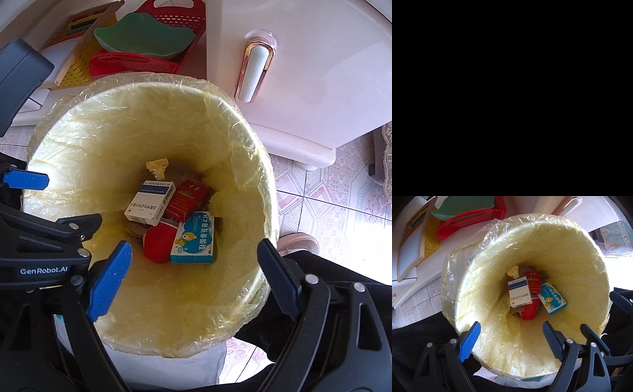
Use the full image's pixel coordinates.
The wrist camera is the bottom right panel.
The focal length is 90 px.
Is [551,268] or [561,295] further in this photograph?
[561,295]

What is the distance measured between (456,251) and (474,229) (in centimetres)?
22.0

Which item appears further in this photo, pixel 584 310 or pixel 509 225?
pixel 584 310

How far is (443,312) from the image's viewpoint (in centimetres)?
8.5

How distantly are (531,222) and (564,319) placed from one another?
0.23m

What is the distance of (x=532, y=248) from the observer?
0.459 ft

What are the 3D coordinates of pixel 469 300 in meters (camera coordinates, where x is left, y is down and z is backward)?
(0.050, 0.004, -0.102)

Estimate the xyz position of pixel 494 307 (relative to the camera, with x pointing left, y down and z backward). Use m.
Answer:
(0.035, 0.021, -0.196)

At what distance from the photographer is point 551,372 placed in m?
0.12

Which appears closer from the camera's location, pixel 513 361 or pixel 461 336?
pixel 461 336

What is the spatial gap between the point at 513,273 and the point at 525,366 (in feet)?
0.77

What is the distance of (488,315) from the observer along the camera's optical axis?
0.16 metres

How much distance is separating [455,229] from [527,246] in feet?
0.82

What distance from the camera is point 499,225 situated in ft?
0.21

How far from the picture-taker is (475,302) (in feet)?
0.40

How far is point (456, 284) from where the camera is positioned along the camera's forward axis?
7.8 cm

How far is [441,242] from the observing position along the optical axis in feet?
0.69
